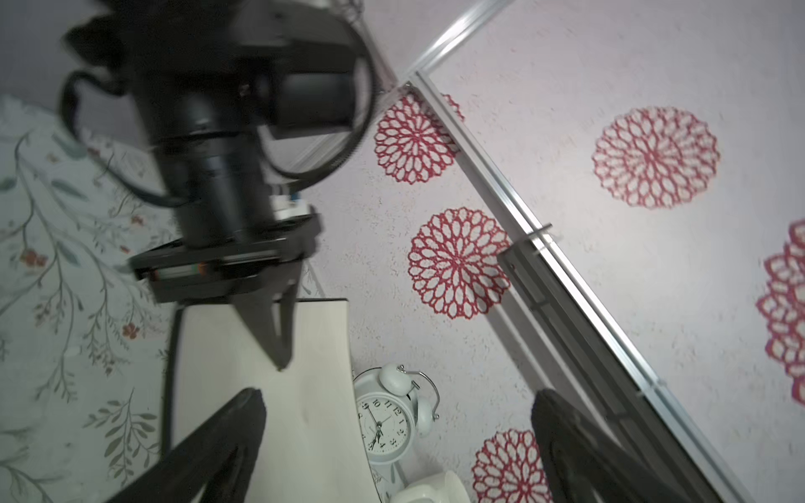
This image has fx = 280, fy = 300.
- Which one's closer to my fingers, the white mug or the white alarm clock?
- The white alarm clock.
